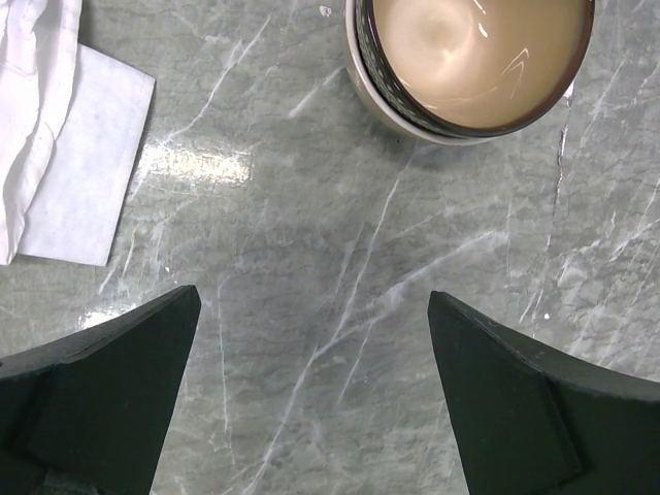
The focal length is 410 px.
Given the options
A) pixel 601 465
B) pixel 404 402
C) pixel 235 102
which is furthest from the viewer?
pixel 404 402

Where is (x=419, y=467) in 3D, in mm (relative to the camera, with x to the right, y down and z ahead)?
(64, 155, 285)

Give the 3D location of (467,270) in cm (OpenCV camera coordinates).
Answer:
(9.5, 1.4, 27.7)

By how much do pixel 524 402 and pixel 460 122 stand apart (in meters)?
0.155

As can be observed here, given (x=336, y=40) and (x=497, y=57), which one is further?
(x=336, y=40)

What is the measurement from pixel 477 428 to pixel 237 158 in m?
0.192

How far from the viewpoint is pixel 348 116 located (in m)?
0.249

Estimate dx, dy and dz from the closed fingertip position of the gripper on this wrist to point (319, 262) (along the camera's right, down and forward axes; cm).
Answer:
(0.0, -1.0, 10.5)

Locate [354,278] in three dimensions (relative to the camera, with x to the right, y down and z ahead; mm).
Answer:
(16, 19, 260)

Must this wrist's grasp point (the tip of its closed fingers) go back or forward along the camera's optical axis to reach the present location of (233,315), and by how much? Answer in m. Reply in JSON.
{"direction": "forward", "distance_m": 0.097}

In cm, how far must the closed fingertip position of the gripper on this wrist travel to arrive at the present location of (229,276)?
10.8

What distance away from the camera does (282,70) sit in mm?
237

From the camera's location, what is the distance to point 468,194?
0.271 m

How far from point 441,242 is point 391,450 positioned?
0.147 metres

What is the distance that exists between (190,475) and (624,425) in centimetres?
26.4

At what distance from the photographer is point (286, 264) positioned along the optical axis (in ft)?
0.819

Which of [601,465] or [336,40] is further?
[336,40]

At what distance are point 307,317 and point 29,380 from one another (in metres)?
0.194

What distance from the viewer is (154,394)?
0.114 meters

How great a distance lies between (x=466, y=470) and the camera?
4.29 inches

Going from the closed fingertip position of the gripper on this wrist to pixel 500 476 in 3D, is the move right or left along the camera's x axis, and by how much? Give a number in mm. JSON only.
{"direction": "right", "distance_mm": 43}

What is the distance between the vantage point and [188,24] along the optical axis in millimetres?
224

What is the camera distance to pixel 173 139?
0.229 m

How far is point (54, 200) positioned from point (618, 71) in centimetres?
37.2

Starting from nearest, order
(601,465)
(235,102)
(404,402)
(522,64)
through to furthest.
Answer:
1. (601,465)
2. (522,64)
3. (235,102)
4. (404,402)

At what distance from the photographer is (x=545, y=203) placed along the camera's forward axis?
284 mm

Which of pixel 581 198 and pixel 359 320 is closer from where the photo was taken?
pixel 359 320
